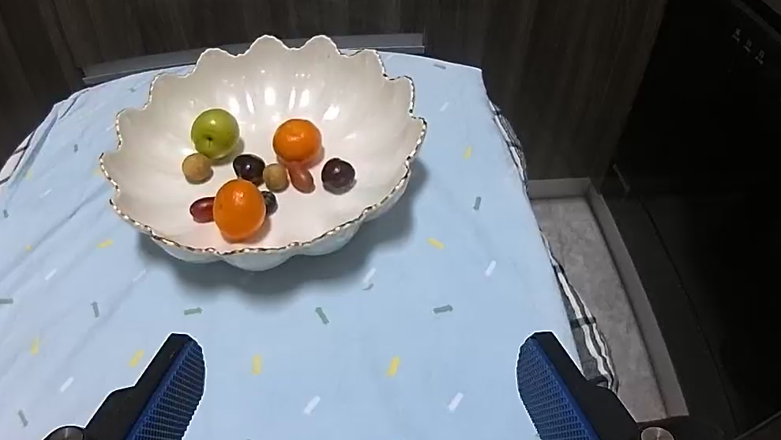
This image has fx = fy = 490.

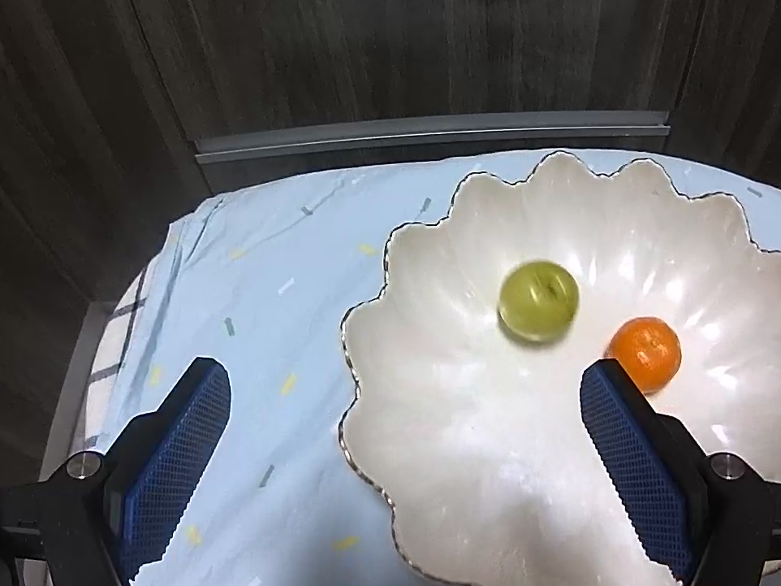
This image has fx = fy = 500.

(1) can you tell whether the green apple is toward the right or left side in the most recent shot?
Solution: right
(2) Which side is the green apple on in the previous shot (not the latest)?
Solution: left
